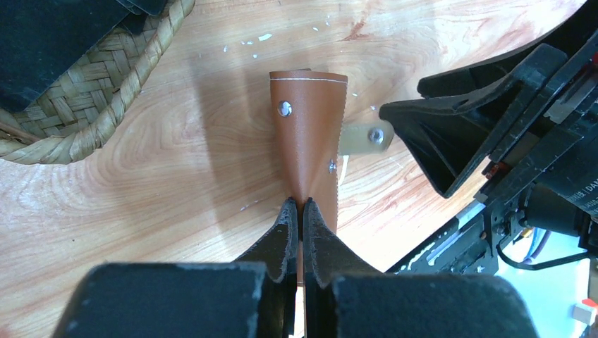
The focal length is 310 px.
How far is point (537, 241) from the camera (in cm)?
46.0
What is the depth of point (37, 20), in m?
0.119
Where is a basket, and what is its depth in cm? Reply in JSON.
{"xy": [65, 126], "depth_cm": 13.3}
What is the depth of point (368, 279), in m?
0.034
